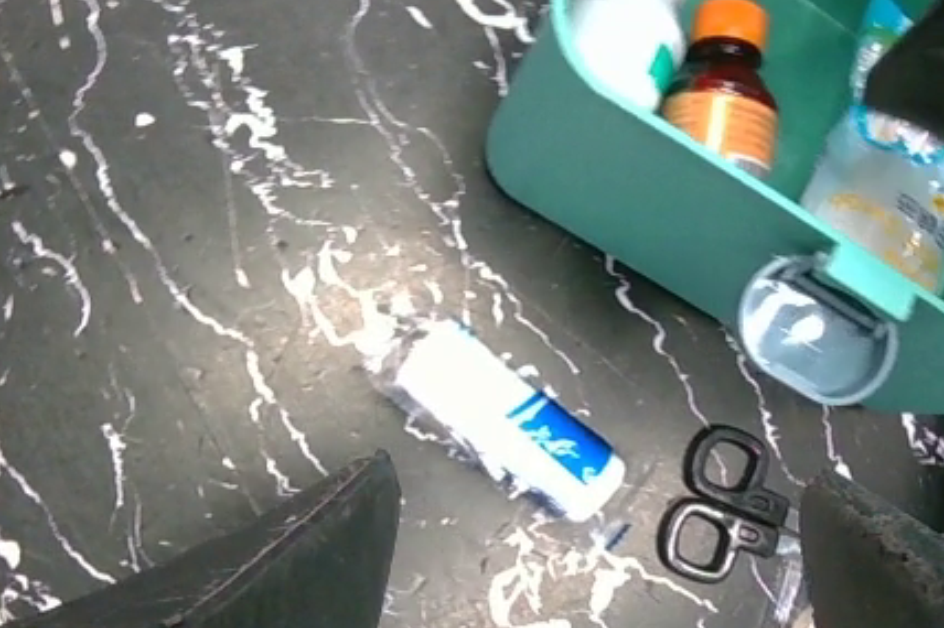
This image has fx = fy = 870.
1. Please say which is farther from the gripper's fingertips: the orange cap seen at <724, 16> or the brown bottle seen at <720, 100>.
orange cap
2. What should the robot do to move the brown bottle seen at <720, 100> to where the white bottle seen at <627, 29> is? Give the distances along the camera's left/right, up/down and forward/back. Give it in cm. Count left and up and forward as positive.
+3.3, +2.1, -1.0
